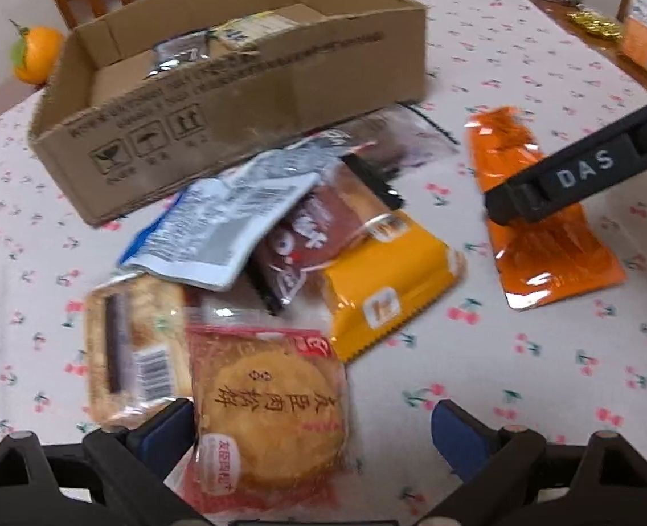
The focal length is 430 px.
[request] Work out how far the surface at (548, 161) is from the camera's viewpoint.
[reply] 14.8 centimetres
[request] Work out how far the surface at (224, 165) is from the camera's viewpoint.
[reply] 25.8 centimetres
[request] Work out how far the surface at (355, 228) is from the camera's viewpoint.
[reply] 18.0 centimetres
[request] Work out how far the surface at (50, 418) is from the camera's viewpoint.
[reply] 17.4 centimetres
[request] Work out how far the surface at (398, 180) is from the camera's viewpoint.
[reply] 24.3 centimetres
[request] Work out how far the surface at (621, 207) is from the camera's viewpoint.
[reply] 21.9 centimetres
